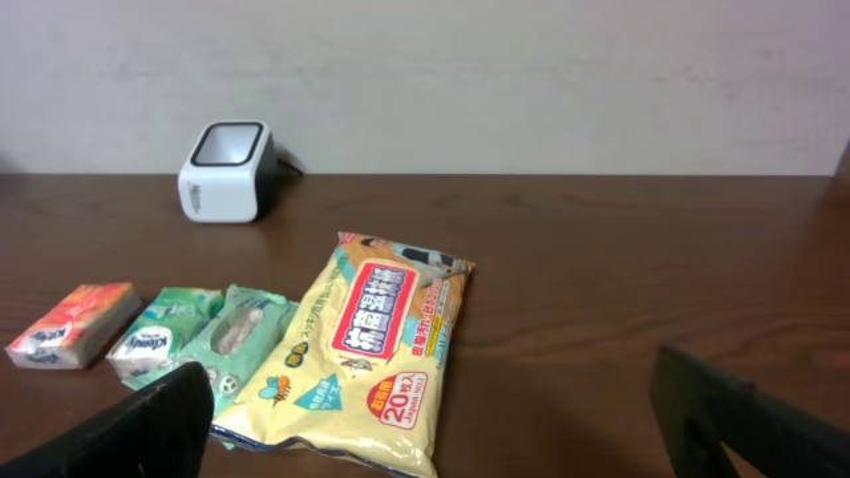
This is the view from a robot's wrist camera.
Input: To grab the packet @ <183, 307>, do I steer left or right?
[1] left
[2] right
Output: [1] left
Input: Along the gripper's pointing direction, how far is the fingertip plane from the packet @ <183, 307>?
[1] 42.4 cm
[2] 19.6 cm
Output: [2] 19.6 cm
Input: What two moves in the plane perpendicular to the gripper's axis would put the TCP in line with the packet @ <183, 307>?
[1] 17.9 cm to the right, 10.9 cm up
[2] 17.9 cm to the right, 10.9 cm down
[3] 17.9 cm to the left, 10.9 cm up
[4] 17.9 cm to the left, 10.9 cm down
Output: [4] 17.9 cm to the left, 10.9 cm down
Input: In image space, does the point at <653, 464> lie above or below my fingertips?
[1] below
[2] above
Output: [1] below
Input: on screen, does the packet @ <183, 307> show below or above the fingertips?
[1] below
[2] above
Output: [2] above
